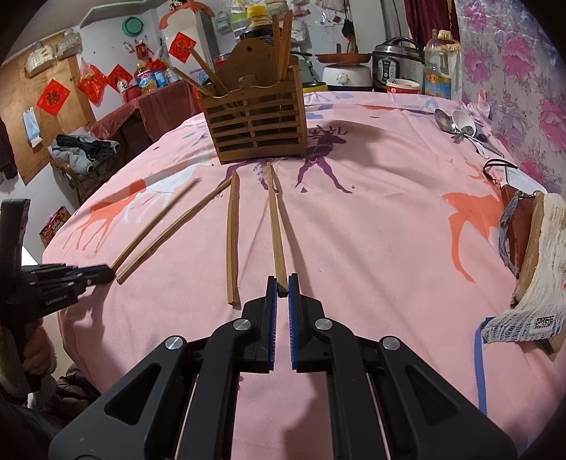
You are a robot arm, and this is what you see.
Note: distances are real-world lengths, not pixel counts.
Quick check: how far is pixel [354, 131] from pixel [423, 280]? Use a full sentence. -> Between pixel [354, 131] and pixel [423, 280], the distance is 30.1 centimeters.
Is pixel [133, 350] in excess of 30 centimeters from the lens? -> no
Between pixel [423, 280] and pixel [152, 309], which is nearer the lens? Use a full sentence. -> In this photo, of pixel [152, 309] and pixel [423, 280], the one closer to the camera is pixel [423, 280].
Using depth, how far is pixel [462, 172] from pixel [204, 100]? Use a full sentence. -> Measured in 3D, the distance from pixel [462, 172] to pixel [204, 100] is 38.6 centimeters.
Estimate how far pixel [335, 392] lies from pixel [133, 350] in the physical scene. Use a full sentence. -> distance from pixel [133, 350] to pixel [335, 392] is roughly 17.5 centimeters
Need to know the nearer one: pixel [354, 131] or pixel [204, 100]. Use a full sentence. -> Comparing how far pixel [354, 131] and pixel [204, 100] are from the camera, the nearer is pixel [204, 100].
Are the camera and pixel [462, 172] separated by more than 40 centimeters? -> no
